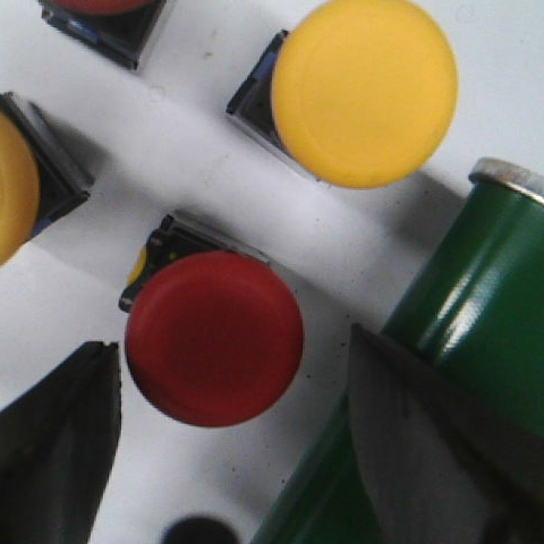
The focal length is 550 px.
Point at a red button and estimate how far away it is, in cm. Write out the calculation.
Location: (215, 323)
Opposite edges: (126, 338), (303, 338)
Apparent size = 303 - 126 = 177 px
Actual size ~ 3.8 cm
Depth = focal length * actual size / apparent size = 550 * 3.8 / 177 = 11.8 cm
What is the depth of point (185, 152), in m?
0.185
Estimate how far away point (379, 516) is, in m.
0.106
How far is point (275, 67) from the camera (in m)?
0.113
